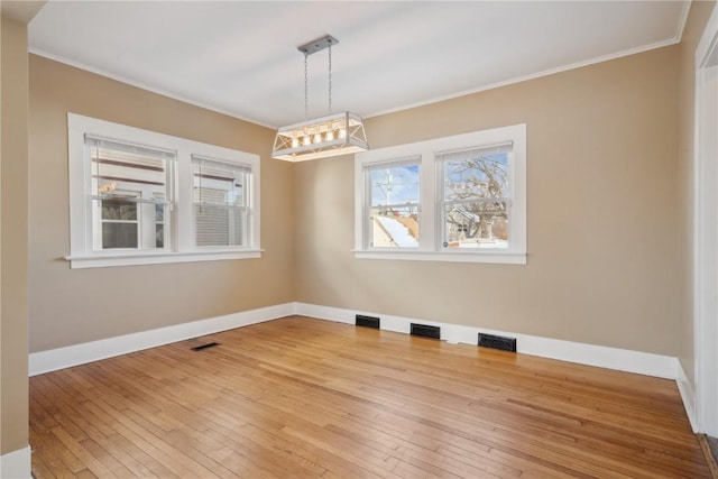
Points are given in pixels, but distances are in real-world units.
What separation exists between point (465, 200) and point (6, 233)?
3862 mm

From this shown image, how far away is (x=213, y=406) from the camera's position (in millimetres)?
2658

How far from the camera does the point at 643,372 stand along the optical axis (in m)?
3.23

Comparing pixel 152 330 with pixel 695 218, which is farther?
pixel 152 330

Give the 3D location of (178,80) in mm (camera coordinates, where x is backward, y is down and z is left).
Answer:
(-3834, -1677, 1896)

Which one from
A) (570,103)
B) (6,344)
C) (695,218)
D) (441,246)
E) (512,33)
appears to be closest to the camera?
(6,344)

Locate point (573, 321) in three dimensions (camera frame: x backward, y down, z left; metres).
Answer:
(-3.56, 0.80, -2.10)

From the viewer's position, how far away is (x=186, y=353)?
3.83m

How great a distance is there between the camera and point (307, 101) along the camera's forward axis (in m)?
4.50

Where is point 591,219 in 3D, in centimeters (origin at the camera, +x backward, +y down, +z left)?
(-348, -19, -223)

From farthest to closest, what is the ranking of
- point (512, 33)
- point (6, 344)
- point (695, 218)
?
1. point (512, 33)
2. point (695, 218)
3. point (6, 344)

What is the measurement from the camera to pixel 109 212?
3.78 metres

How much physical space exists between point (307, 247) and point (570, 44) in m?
4.04

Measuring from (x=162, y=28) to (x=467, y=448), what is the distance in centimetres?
371

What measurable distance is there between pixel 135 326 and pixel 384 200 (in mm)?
3289

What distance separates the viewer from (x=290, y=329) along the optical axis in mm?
4852

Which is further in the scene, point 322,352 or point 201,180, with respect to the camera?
point 201,180

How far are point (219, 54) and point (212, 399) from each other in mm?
2935

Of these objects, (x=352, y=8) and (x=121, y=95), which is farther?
(x=121, y=95)

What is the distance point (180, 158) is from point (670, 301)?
5151mm

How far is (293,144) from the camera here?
3.34 meters

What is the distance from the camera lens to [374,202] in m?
5.06

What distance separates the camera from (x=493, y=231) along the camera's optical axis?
13.4ft
